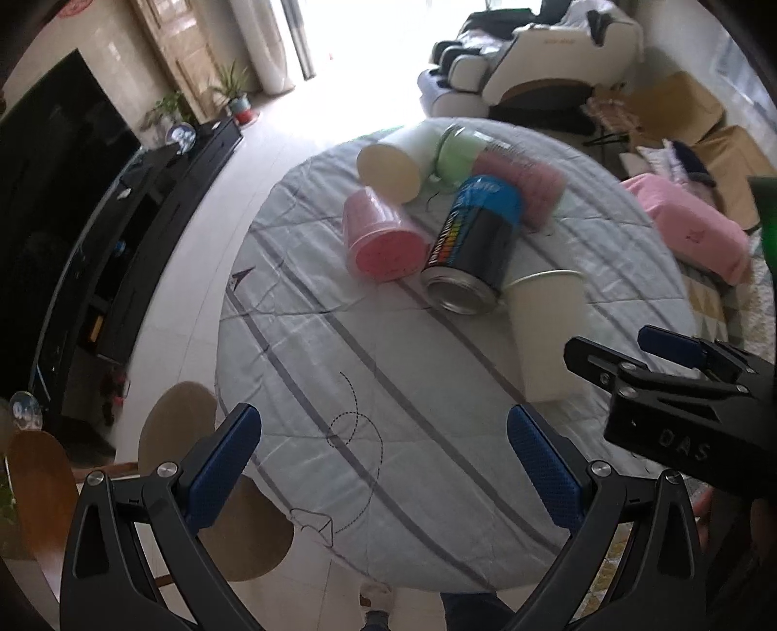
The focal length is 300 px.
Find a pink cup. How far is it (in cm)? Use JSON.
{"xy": [384, 244], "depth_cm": 22.8}
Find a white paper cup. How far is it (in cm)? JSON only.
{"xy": [546, 303], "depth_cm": 18.6}
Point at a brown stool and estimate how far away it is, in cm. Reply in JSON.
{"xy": [249, 538], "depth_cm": 39.1}
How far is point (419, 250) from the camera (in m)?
0.24
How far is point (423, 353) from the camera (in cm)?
23.9
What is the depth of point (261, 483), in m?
0.21
